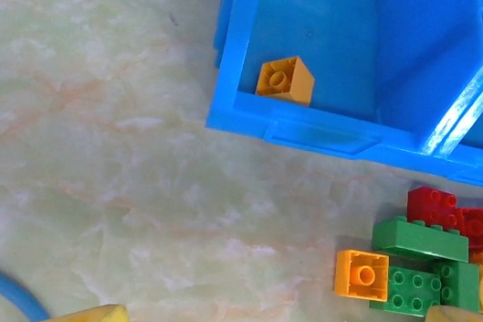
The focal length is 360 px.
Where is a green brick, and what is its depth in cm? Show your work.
Pixel: (398, 237)
Endpoints: (374, 229), (468, 252)
Size in the image = √((468 − 374)² + (252 − 229)²) = 97 px
Physical size ≈ 7.1 cm
Distance from the camera = focal length × physical size ÷ size in the image = 360 × 7.1 ÷ 97 = 26.4 cm
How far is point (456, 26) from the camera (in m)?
0.226
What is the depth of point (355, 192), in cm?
28.7
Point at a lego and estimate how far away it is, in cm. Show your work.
Pixel: (362, 271)
Endpoints: (336, 271), (387, 278)
Size in the image = √((387 − 336)² + (278 − 271)²) = 51 px
Physical size ≈ 3.6 cm
Distance from the camera = focal length × physical size ÷ size in the image = 360 × 3.6 ÷ 51 = 25.4 cm
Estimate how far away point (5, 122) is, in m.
0.224
